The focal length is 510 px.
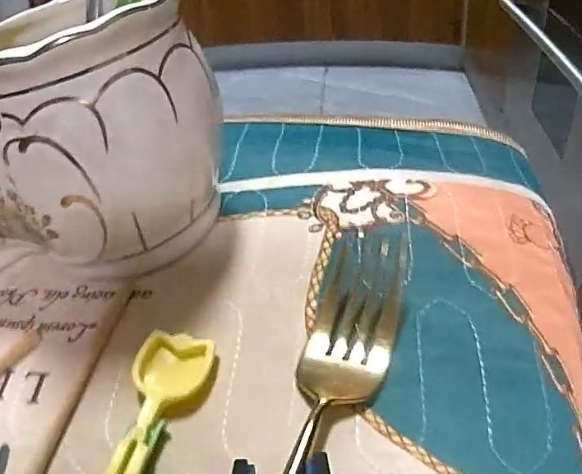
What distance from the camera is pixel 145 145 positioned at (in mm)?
152

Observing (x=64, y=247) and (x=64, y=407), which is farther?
(x=64, y=247)

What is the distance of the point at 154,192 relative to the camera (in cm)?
16.4

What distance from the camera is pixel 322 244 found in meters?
0.191

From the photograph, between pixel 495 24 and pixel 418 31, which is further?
pixel 418 31

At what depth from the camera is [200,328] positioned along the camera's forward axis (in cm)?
16.6

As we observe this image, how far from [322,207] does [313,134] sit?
56mm

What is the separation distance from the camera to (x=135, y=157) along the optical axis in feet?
0.497

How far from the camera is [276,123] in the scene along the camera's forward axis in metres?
0.261

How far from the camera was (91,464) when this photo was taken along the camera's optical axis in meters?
0.129

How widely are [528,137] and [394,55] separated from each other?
0.726 metres

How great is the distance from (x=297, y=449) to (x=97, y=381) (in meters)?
0.071

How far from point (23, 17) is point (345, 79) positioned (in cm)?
141.0

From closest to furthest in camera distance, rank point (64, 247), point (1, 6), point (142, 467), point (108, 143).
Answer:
point (142, 467)
point (108, 143)
point (64, 247)
point (1, 6)

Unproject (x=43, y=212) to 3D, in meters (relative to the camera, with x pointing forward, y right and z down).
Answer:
(0.155, -0.081, -0.011)

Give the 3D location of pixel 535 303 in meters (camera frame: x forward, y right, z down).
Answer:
(0.161, 0.085, 0.020)

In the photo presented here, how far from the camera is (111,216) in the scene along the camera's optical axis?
0.521ft

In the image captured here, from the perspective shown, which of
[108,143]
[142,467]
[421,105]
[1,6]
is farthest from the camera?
[421,105]

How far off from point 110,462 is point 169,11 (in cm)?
13.7

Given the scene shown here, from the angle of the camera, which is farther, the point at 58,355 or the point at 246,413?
the point at 58,355

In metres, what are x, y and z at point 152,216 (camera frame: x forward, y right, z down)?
(0.169, -0.047, -0.008)

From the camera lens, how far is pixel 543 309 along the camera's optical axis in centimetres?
15.9

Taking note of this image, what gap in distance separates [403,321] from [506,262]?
50 millimetres
